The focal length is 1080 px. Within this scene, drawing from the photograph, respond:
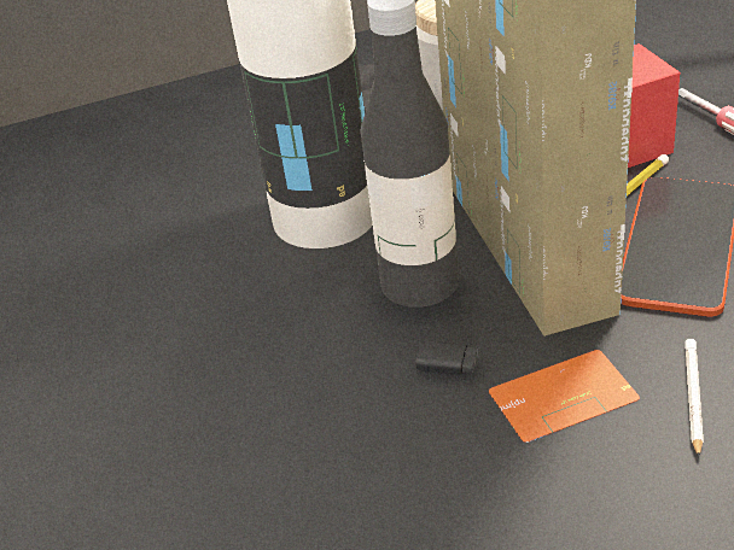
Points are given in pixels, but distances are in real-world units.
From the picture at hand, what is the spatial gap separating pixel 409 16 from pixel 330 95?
0.130m

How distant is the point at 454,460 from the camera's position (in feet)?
2.252

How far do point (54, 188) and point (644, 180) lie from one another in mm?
521

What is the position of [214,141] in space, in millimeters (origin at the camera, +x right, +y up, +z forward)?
(-144, 125, 1023)

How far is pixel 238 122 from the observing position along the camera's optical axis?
1046mm

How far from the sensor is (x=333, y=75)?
0.788 meters

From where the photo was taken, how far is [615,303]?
2.510 ft

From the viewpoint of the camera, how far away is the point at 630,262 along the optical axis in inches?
31.73

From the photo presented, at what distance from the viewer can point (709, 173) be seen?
2.944 ft

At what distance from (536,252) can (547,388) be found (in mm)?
92

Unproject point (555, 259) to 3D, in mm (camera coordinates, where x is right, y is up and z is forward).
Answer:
(127, 10, 725)

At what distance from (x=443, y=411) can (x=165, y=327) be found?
0.232 metres

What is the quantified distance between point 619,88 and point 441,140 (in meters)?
0.129

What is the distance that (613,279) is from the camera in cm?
75.1

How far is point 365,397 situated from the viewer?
29.08 inches

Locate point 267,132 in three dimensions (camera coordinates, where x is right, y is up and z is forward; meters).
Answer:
(-0.075, 0.108, 0.819)

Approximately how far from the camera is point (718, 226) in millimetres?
828
